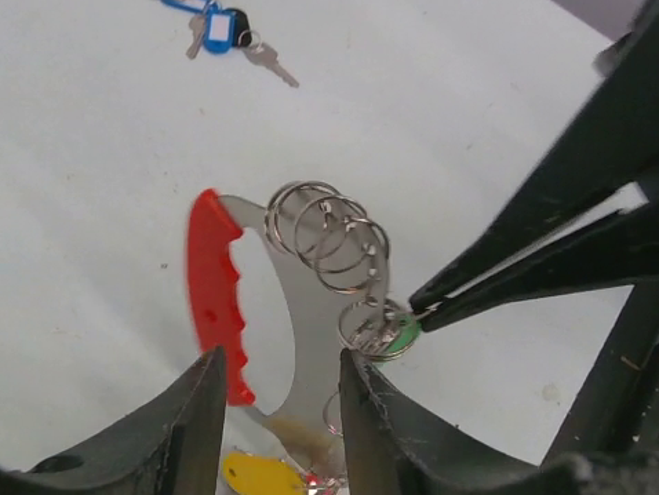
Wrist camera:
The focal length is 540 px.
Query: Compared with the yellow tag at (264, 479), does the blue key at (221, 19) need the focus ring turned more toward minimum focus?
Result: No
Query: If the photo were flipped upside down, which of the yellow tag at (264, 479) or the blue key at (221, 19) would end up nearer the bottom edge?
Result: The blue key
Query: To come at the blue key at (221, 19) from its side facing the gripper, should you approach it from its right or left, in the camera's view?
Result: Right
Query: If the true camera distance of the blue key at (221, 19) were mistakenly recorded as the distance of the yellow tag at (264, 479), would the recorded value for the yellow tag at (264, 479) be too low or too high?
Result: Too high
